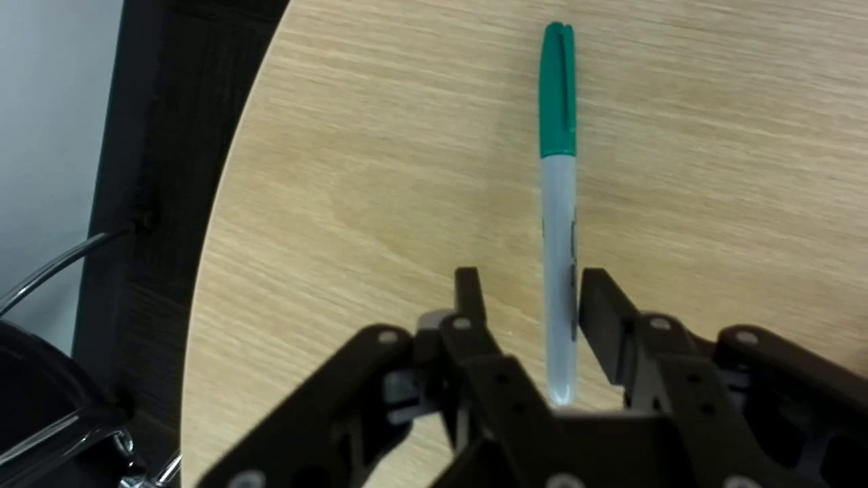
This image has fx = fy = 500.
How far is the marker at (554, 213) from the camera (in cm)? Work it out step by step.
Actual size ≈ 1.1 cm
Opposite edges: (542, 213), (575, 213)
Apparent size = 575 - 542 = 33 px
Distance from the camera = focal length × actual size / apparent size = 500 × 1.1 / 33 = 16.7 cm
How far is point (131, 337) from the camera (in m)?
1.240
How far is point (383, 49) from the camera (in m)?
0.209
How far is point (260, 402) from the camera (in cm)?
24.7
